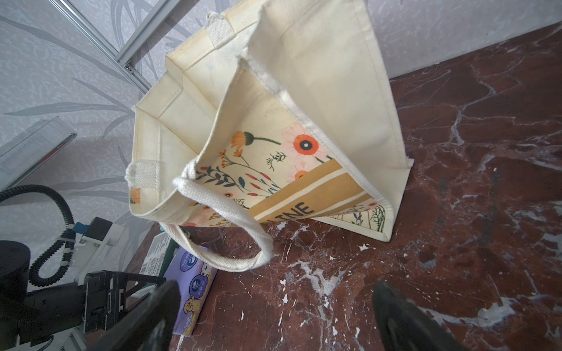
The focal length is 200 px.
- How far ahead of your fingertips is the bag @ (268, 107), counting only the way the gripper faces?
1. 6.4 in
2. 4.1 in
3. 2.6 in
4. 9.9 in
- 2
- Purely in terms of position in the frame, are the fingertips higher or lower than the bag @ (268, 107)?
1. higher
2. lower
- 2
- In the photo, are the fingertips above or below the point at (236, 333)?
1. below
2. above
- 2
